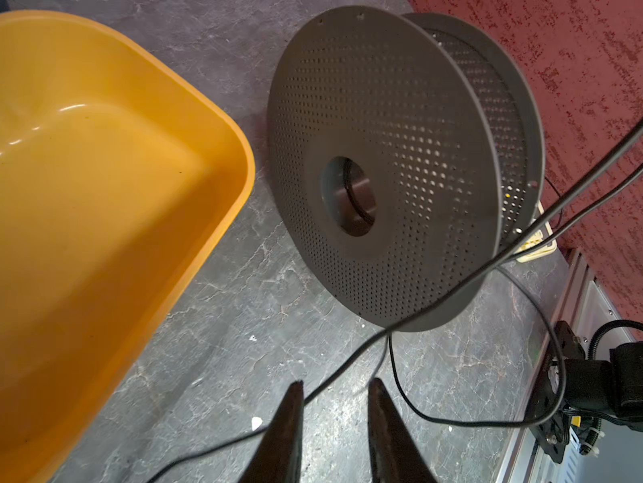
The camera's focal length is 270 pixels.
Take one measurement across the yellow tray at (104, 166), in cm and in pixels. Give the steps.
True size ≈ 21.5 cm
Opposite edges: (103, 26), (103, 403)
Size in the image = 403 − 26 = 377 px
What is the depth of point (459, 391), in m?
0.32
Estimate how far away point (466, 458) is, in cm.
30.0
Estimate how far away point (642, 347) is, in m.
0.33
